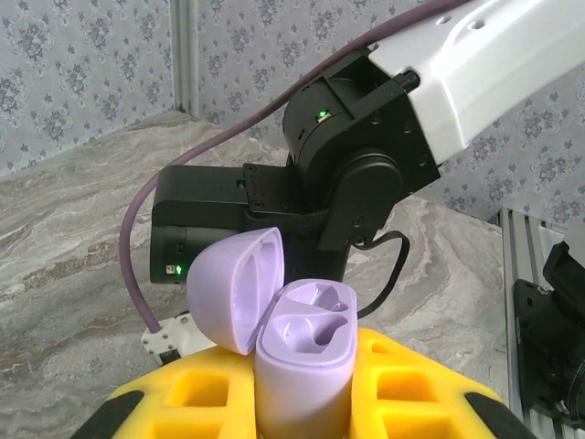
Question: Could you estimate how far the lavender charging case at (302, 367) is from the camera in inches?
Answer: 2.5in

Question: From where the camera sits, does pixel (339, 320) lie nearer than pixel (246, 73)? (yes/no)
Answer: yes

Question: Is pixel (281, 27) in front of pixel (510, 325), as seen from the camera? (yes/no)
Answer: no

